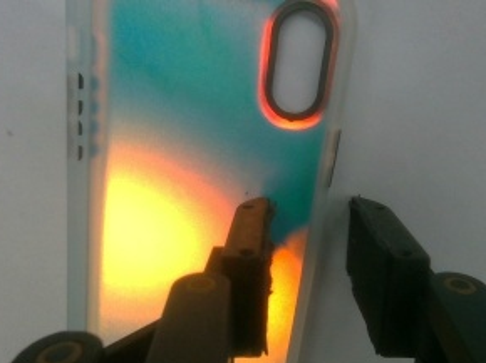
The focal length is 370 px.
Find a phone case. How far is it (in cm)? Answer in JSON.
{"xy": [190, 144], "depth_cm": 10.8}
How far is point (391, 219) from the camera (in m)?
0.079
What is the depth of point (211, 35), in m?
0.100
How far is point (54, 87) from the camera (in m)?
0.108
